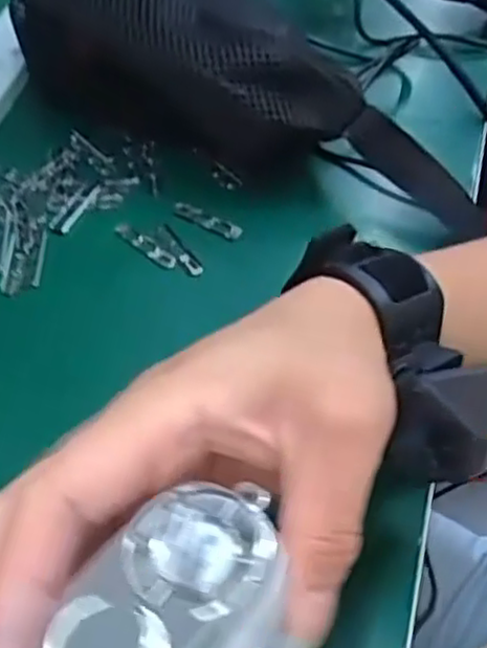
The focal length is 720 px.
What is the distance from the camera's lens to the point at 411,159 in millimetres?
409

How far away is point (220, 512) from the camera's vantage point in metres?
0.170

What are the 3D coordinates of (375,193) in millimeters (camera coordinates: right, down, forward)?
(78, -72, 442)

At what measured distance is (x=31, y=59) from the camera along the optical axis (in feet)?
1.550

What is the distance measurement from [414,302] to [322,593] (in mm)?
106

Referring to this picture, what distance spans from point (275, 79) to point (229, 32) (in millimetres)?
46

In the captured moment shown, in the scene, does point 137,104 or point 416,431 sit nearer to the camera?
point 416,431

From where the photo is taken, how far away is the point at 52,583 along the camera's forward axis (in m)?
0.158

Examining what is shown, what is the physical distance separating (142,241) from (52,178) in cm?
7.9

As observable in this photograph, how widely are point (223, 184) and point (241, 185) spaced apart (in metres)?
0.010

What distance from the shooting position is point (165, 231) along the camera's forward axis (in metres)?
0.416

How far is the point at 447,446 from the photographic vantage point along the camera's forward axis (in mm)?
209

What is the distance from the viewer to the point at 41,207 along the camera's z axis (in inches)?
17.08

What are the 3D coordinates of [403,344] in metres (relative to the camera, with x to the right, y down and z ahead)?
(0.053, 0.009, 0.240)

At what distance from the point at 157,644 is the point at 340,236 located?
15.1 cm

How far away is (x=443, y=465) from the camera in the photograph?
20.9 centimetres

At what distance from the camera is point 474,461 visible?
0.207m

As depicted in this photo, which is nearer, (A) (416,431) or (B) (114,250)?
(A) (416,431)

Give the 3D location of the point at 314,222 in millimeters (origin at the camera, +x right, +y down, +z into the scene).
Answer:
(41, -54, 432)

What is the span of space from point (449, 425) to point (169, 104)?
278 mm
